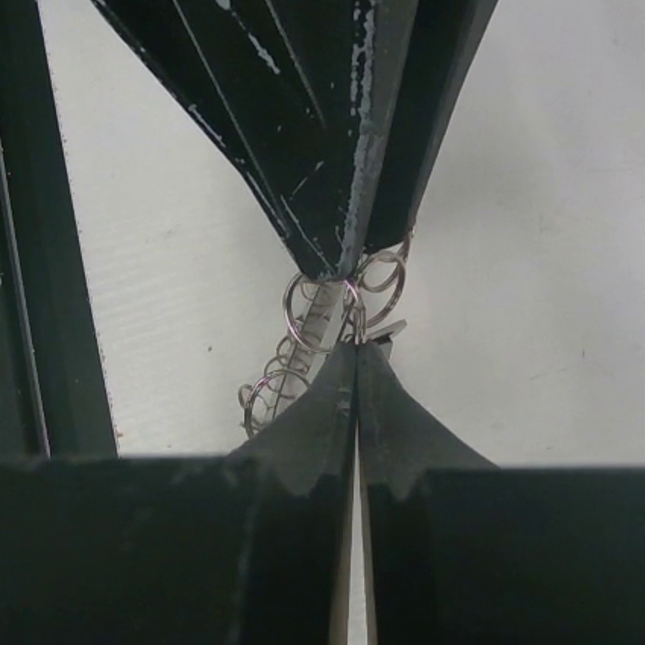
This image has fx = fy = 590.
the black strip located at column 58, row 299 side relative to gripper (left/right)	left
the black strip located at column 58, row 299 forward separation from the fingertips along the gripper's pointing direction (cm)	9
